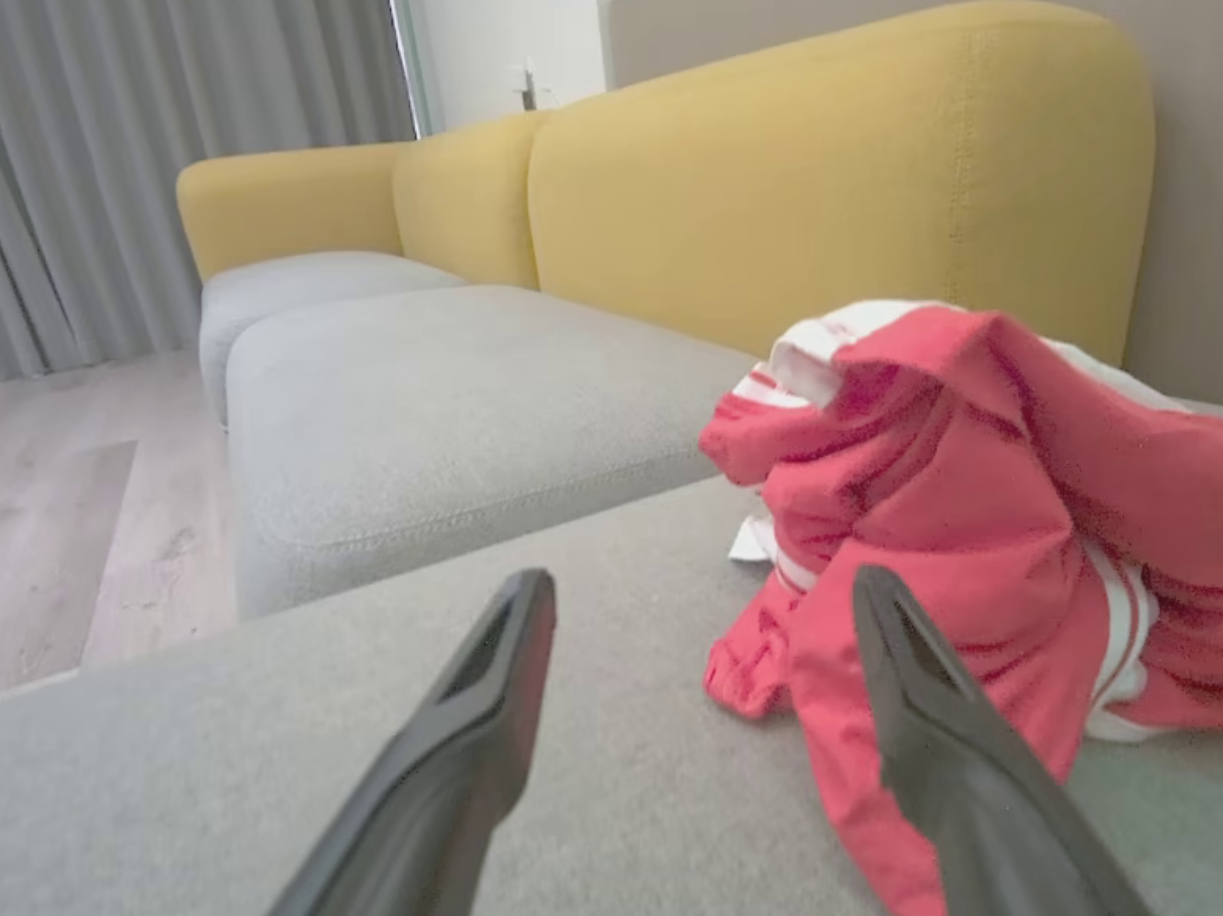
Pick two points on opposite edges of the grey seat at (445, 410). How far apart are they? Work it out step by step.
Actual span ≈ 50.7 cm
Edge pixels: (233, 476), (687, 337)
Span in pixels = √((687 - 233)² + (476 - 337)²) = 475 px
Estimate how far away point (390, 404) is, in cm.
71.9
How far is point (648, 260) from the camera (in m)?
1.151
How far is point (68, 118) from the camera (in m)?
2.641
